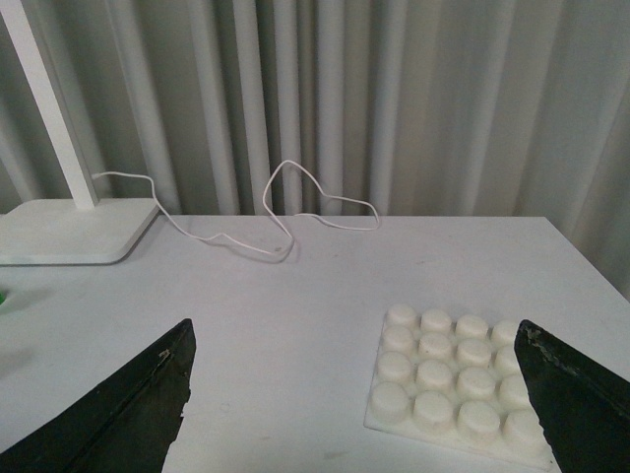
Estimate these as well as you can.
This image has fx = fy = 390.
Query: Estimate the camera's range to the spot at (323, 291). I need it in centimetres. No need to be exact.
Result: about 44cm
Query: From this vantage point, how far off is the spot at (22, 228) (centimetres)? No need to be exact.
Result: about 54cm
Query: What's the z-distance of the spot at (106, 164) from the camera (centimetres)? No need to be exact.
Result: about 62cm
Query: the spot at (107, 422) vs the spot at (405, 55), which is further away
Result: the spot at (405, 55)
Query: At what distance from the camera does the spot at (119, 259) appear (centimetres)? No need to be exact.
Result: about 50cm
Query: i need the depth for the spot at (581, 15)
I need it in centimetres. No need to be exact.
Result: about 49cm
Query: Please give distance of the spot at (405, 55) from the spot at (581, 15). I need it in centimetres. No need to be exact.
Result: about 22cm
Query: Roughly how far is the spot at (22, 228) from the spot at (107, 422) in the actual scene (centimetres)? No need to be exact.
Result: about 60cm
